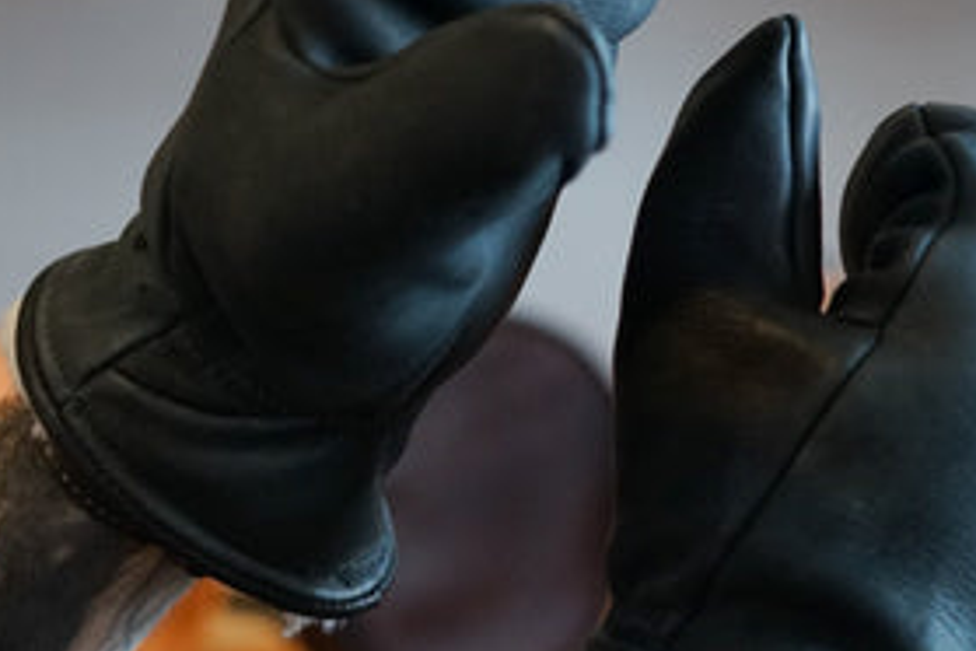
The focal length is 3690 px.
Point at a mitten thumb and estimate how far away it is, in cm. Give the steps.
Position in the image: (736, 187)
Endpoints: (624, 358), (795, 19)
Size in the image = √((795 − 624)² + (358 − 19)²) = 380 px
Actual size ≈ 10.3 cm
Depth = focal length × actual size ÷ size in the image = 3690 × 10.3 ÷ 380 = 100.0 cm
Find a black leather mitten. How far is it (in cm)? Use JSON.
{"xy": [830, 537], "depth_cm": 95.9}
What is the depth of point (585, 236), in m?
2.138
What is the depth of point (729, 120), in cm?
99.0
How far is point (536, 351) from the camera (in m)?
1.850
